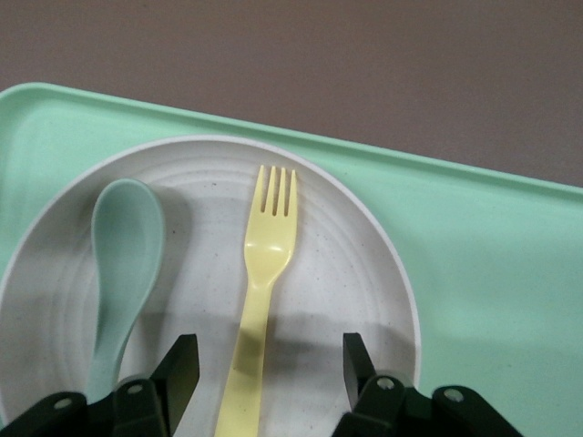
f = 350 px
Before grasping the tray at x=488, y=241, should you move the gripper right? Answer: Yes.
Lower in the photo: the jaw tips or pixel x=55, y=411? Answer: Pixel x=55, y=411 is lower in the photo.
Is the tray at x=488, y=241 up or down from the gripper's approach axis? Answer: For pointing at the tray at x=488, y=241, the required vertical shift in the gripper's own frame is up.
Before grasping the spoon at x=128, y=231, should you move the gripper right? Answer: No.
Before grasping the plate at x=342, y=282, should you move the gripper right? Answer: Yes.
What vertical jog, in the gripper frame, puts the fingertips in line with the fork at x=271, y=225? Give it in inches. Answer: The TCP, moving up or down in the gripper frame to center on the fork at x=271, y=225, needs to go 2.2 in up.
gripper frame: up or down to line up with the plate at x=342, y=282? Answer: Move up.
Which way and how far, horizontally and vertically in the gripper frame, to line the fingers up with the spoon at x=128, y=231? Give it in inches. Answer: It's 2.8 in to the left and 2.0 in up in the gripper's frame.
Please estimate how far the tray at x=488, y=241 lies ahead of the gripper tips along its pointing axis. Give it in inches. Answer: Roughly 1.0 in.
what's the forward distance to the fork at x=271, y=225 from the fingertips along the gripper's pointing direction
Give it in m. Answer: About 0.017 m along the axis.
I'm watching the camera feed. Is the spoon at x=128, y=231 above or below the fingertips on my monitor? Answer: In the picture, the spoon at x=128, y=231 is above the fingertips.
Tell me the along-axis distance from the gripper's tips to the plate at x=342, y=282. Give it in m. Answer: 0.023 m from the fingertips.
